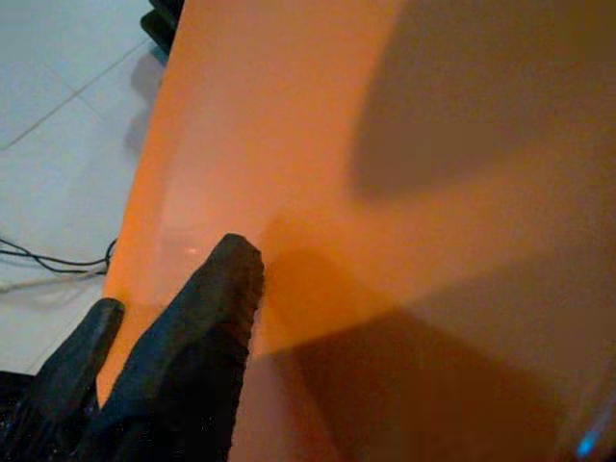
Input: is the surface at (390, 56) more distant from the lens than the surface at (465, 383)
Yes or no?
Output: yes
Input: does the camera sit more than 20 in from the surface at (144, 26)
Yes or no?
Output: yes
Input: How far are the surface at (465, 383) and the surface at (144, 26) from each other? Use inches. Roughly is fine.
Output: 35
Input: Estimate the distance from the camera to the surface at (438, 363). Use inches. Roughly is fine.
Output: 3
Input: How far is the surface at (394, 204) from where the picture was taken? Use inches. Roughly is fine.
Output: 3
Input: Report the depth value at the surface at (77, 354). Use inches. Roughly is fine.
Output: 7
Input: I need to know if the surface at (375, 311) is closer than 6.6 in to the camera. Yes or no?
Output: yes
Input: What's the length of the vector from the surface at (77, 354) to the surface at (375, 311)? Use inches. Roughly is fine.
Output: 7
